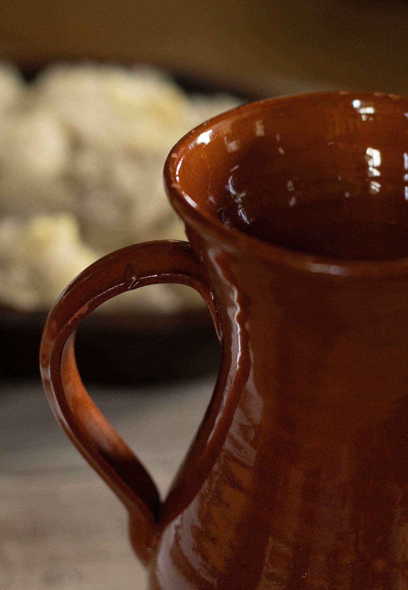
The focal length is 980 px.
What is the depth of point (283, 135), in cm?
33.5
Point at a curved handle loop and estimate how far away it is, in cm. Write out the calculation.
Pixel: (73, 389)
Edges: (120, 249), (141, 559)
Span in the image = √((141 − 120)² + (559 − 249)²) = 311 px
Physical span ≈ 10.5 cm
Depth = focal length × physical span ÷ span in the image = 980 × 10.5 ÷ 311 = 33.1 cm
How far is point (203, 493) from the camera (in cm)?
31.4
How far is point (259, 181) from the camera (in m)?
0.340
